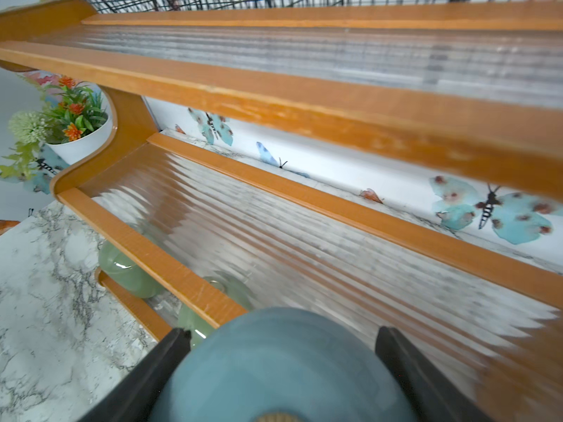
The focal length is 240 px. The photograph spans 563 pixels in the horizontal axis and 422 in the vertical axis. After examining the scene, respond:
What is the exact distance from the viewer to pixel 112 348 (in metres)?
0.312

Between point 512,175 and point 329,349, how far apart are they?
56 millimetres

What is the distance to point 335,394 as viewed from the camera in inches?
2.30

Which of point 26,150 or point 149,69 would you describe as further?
point 26,150

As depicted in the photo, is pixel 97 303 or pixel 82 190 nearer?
pixel 82 190

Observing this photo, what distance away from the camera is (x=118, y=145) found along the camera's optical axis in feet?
1.029

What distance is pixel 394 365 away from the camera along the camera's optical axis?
0.086m

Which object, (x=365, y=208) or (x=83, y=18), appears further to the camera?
(x=83, y=18)

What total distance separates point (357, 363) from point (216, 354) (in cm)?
4.0

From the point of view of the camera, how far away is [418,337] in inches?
10.88

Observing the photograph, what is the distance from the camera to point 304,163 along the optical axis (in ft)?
1.541

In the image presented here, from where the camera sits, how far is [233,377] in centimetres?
6.2

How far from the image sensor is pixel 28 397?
285 millimetres

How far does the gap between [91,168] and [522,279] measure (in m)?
0.434

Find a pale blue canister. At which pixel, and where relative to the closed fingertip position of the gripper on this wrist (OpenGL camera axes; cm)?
(281, 365), offset (-0.3, 1.2, 3.2)

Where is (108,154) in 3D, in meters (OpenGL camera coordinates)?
(-0.229, 0.070, -0.308)

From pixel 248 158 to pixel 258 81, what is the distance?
1.600 ft

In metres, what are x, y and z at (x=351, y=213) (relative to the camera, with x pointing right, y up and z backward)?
(0.062, -0.002, -0.212)
